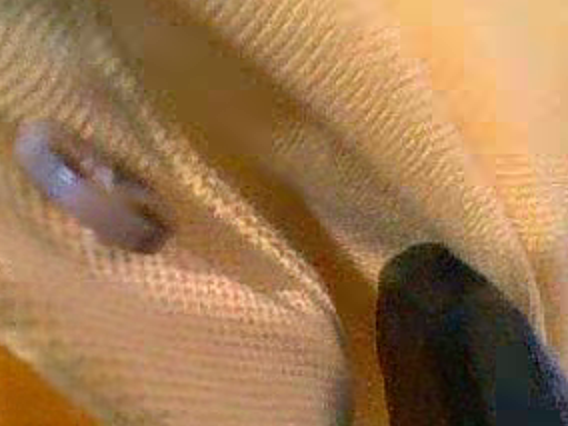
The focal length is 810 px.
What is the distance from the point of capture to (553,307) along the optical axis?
10.0cm

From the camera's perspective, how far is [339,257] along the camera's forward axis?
84 millimetres

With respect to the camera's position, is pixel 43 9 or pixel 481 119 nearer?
pixel 43 9

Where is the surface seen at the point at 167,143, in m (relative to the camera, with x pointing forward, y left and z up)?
(0.072, 0.010, 0.006)

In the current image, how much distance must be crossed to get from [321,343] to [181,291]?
1.6 cm

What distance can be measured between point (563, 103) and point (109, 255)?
59mm

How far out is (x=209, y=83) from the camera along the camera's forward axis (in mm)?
70

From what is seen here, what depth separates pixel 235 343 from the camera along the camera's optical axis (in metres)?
0.069

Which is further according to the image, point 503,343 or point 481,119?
point 481,119

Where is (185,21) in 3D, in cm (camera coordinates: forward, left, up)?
(6.6, 0.8, 1.5)

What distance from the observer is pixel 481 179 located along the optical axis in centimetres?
8.5

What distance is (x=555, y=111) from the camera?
0.313ft

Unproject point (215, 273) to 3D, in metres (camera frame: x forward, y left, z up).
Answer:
(0.073, 0.006, -0.005)

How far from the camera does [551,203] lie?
0.096 m

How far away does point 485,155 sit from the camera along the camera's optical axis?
0.296 feet

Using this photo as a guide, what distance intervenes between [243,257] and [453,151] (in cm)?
2.4

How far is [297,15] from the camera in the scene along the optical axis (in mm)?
68

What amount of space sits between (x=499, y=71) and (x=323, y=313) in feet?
0.113

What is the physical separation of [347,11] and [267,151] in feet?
0.049

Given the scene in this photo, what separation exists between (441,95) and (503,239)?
1.7 cm
